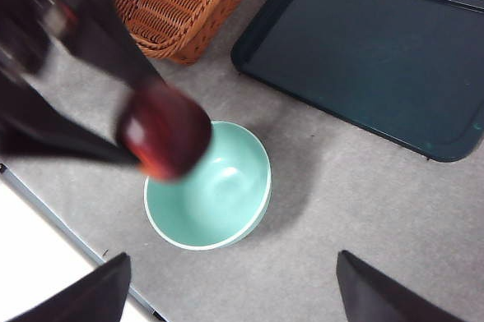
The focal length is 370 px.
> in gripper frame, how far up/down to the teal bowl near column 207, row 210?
Move 3.7 in down.
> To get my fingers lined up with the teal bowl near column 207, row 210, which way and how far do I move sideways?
Close to 1.0 in left.
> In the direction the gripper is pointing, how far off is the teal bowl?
Still 8.9 in.
